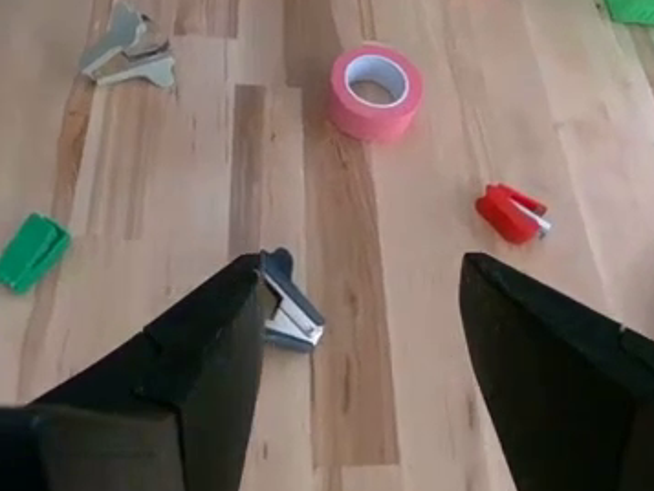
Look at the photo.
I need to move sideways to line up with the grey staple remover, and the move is 2.3 cm left.
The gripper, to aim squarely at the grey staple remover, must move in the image down.
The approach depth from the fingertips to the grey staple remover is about 16.5 cm.
